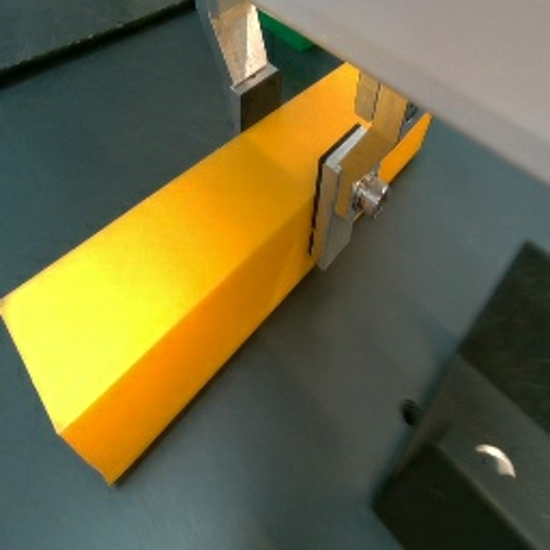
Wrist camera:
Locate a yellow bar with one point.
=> <205, 269>
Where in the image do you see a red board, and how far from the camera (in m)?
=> not in the image
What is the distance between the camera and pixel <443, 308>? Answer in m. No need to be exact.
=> 0.15 m
